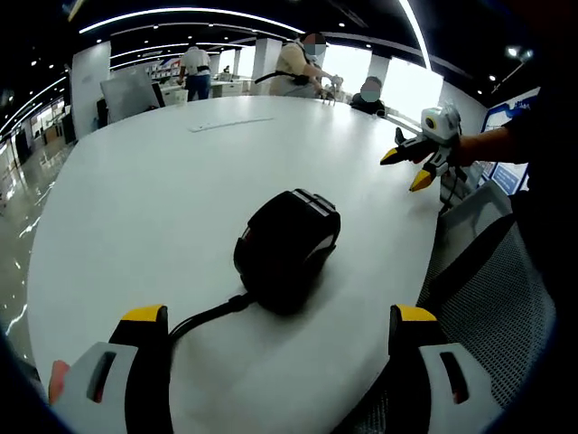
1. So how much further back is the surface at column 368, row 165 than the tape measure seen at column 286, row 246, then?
The surface at column 368, row 165 sits 32.3cm further back.
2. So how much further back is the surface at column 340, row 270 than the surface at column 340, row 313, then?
The surface at column 340, row 270 sits 3.6cm further back.
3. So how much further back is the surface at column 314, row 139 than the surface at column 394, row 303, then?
The surface at column 314, row 139 sits 33.5cm further back.
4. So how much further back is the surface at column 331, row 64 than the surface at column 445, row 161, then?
The surface at column 331, row 64 sits 365.3cm further back.
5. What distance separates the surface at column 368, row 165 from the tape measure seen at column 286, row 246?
Close to 41.3cm.
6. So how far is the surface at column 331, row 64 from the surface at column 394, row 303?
Roughly 588.0cm.
